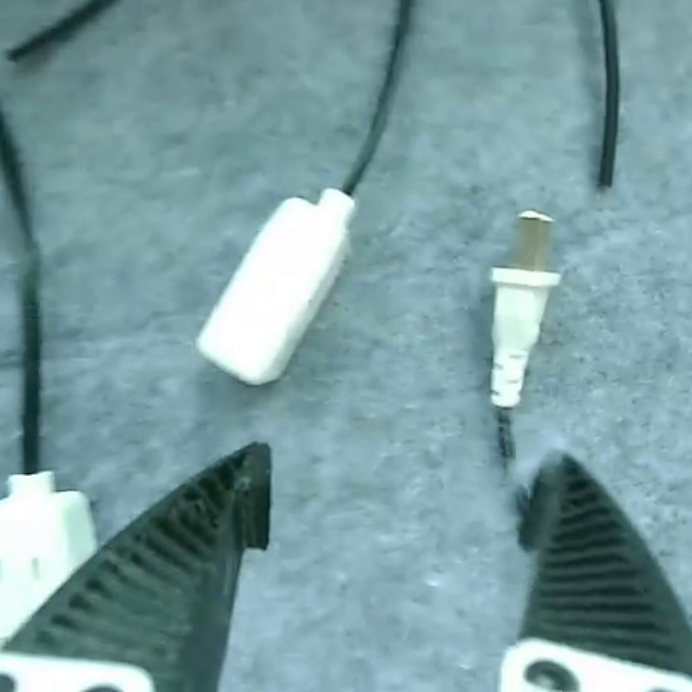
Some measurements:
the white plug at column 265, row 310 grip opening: 2.5 cm.
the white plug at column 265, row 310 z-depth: 17.8 cm.
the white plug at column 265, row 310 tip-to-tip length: 5.9 cm.
